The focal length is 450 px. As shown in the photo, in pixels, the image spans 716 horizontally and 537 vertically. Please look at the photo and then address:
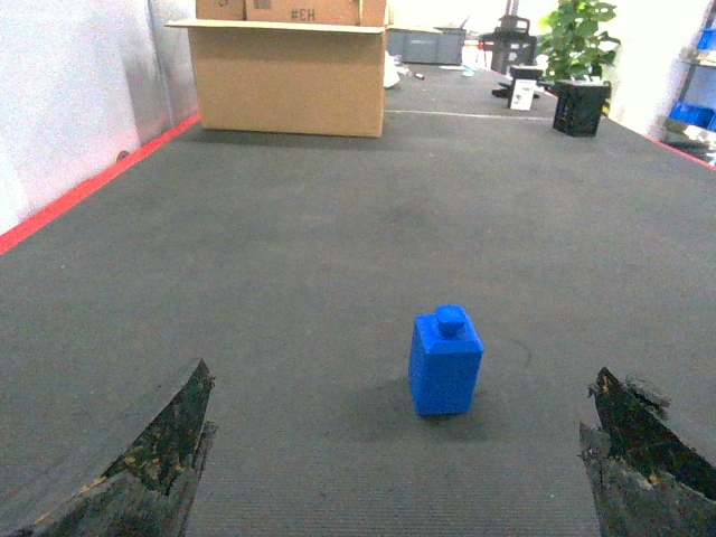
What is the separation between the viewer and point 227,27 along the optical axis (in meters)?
0.953

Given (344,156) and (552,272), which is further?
(344,156)

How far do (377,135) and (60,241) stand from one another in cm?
75.5

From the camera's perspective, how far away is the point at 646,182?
0.937 metres

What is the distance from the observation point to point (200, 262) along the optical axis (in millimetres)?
575

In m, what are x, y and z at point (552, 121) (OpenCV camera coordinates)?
(0.591, -0.513, 1.451)

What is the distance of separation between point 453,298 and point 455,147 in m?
0.694

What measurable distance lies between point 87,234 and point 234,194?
0.237m

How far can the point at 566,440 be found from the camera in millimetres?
356

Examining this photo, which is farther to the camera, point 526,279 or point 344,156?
point 344,156

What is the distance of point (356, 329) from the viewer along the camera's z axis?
465mm

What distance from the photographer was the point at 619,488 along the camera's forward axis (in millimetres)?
87

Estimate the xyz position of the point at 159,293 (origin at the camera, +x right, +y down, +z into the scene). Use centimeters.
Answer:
(-23.6, 1.5, 51.0)

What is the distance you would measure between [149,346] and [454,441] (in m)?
0.296

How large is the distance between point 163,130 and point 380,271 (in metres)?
0.872

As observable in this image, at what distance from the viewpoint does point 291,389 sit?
1.283 ft

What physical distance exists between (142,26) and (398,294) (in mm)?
947

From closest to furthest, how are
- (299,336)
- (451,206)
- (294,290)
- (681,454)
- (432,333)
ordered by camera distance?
(681,454)
(432,333)
(299,336)
(294,290)
(451,206)

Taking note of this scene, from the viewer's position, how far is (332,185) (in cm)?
84.0

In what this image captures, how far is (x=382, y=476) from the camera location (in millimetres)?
325

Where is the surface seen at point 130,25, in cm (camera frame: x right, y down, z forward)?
(-51.2, -55.0, 96.6)

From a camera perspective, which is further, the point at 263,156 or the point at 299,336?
the point at 263,156

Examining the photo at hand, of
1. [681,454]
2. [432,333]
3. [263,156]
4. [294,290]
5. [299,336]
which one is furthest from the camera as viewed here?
[263,156]
